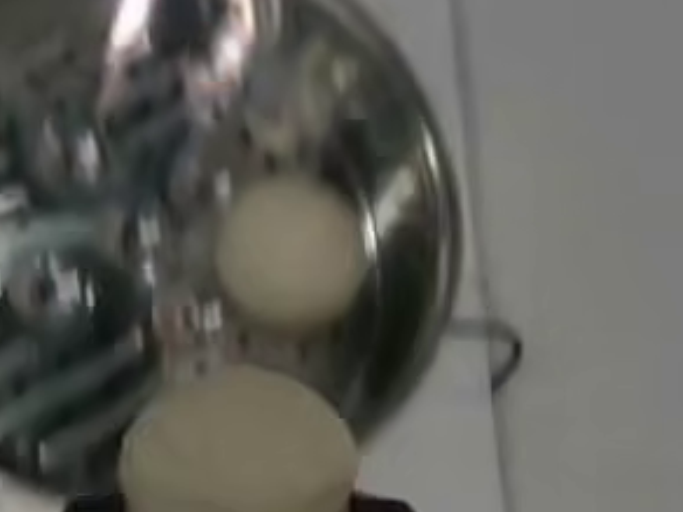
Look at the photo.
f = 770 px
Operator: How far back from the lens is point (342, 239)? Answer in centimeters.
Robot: 37.4 cm
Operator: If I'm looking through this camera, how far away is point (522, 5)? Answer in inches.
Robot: 30.2 in
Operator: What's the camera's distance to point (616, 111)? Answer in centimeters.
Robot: 76.0 cm
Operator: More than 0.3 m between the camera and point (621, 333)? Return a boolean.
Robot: True
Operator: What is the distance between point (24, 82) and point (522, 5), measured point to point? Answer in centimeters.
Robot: 51.9 cm
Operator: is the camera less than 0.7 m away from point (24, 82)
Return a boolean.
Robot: True
